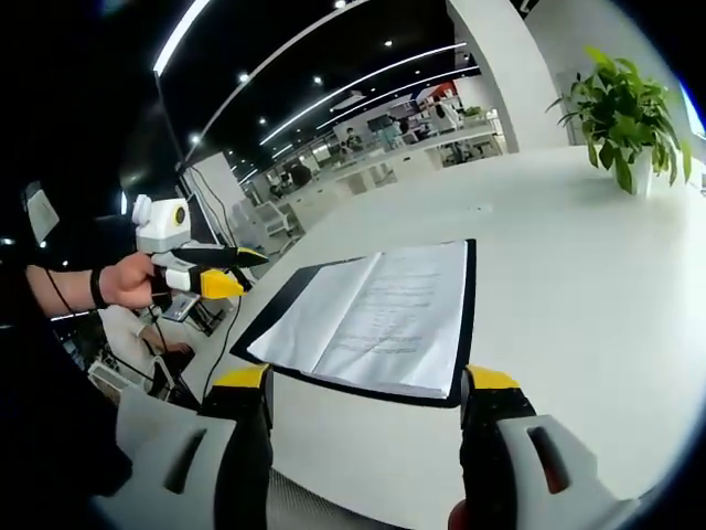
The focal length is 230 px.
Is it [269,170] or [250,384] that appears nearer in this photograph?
[250,384]

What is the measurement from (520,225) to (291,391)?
0.490 metres

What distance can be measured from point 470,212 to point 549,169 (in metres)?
0.398

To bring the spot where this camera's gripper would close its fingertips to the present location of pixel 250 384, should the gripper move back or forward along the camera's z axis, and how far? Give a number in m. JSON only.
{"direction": "back", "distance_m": 0.053}

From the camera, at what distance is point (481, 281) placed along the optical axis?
0.312 m

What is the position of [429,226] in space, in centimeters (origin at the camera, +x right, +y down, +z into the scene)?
(16.2, -10.3, 53.3)

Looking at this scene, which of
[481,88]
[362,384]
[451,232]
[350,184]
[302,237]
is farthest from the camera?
[481,88]

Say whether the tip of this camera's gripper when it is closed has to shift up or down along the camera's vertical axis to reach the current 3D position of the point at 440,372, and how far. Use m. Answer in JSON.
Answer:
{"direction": "down", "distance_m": 0.044}

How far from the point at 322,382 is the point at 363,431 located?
9.9 cm

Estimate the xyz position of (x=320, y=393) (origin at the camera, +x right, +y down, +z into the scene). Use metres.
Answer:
(-0.054, 0.160, 0.270)

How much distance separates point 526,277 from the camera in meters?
0.271

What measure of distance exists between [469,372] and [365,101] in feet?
20.300

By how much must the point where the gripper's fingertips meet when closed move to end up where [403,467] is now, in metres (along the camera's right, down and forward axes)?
(0.034, 0.118, 0.028)

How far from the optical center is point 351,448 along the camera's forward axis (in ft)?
0.620

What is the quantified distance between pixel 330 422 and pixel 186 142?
4691 millimetres

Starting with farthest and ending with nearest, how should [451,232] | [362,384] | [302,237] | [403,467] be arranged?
[302,237] > [451,232] > [362,384] > [403,467]

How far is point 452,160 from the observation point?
12.817 feet

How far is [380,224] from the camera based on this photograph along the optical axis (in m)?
0.689

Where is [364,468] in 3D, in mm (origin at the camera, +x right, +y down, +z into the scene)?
(3, 191, 165)

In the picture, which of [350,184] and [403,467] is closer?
[403,467]

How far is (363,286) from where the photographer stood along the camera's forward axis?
0.424 meters

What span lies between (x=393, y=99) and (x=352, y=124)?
1.239m

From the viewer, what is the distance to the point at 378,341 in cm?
29.5

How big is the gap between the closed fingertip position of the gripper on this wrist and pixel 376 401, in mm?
135

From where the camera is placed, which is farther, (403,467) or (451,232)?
(451,232)

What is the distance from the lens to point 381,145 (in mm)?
4904

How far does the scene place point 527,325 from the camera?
0.215 meters
